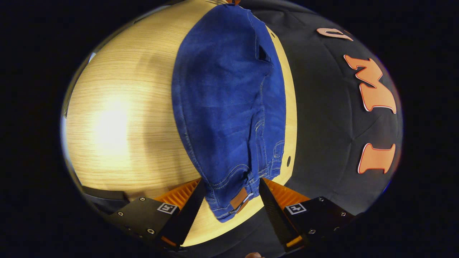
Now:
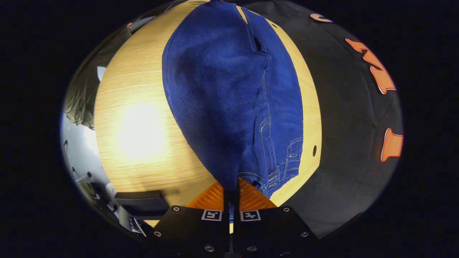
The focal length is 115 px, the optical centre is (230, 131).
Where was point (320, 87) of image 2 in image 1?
[301, 103]
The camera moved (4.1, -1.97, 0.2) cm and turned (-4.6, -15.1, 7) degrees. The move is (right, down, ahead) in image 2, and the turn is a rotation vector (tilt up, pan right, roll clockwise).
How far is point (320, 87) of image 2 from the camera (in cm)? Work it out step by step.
Same point in image 1: (301, 103)
Lens distortion: too large to triangulate
Depth: about 36.2 cm
